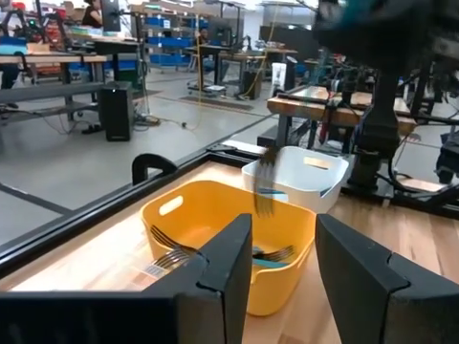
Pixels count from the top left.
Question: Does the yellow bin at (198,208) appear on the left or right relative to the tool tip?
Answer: Left.

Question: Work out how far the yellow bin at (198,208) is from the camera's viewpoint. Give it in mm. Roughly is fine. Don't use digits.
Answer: Four hundred seventy-five millimetres.

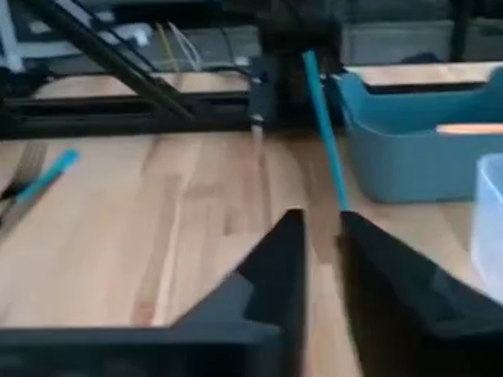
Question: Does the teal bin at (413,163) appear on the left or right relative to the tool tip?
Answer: Right.

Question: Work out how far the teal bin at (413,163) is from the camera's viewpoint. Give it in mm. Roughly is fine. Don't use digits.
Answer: Three hundred ninety-six millimetres.

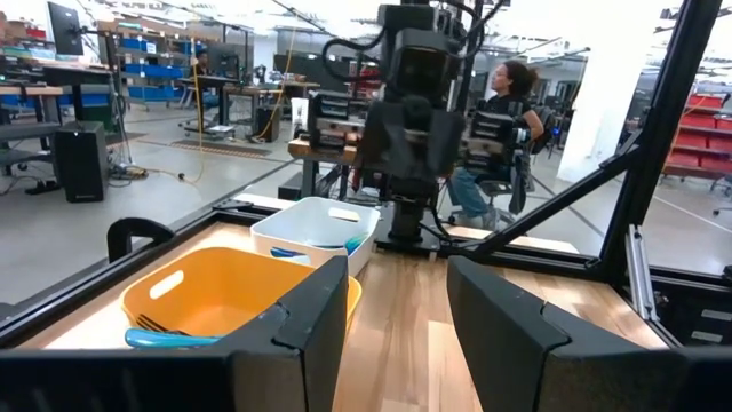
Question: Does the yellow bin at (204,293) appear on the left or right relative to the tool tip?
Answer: Left.

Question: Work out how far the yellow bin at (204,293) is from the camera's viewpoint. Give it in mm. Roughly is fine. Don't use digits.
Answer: Four hundred thirty-five millimetres.

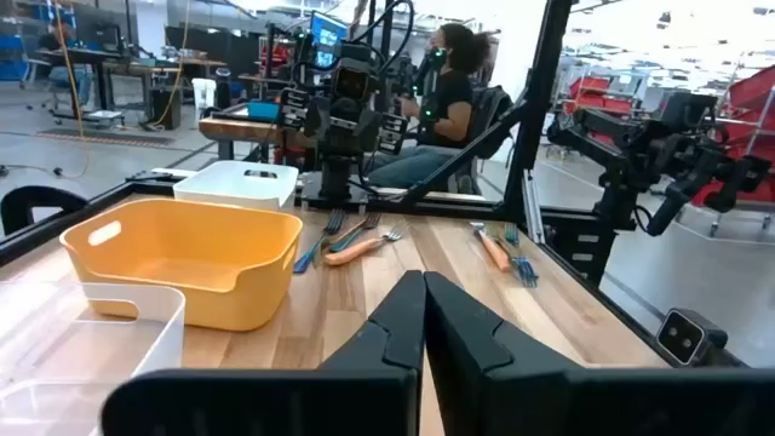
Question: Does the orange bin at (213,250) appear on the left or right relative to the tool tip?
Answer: Left.

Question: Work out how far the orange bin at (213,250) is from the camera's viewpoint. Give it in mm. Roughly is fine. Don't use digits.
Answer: Four hundred eighty-five millimetres.

